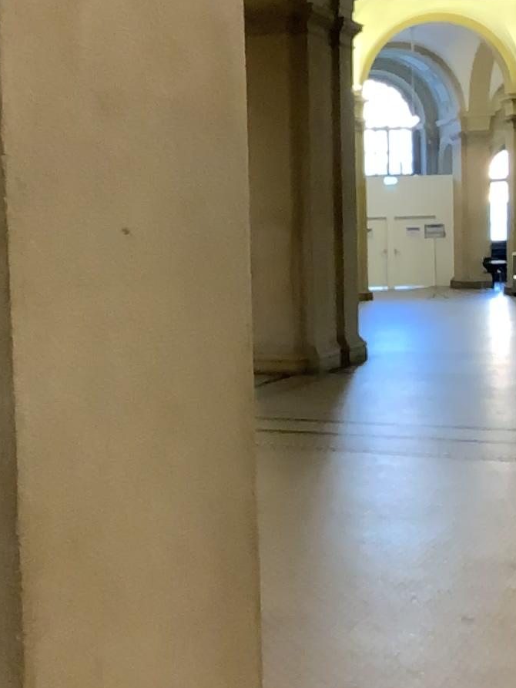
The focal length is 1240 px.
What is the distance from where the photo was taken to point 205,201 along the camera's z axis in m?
1.76

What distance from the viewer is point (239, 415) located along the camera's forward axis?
6.17 feet

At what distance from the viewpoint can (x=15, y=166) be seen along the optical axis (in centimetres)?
135

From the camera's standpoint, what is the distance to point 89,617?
1.53m

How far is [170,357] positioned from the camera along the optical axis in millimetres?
1700

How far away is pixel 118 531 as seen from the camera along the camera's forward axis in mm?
1586
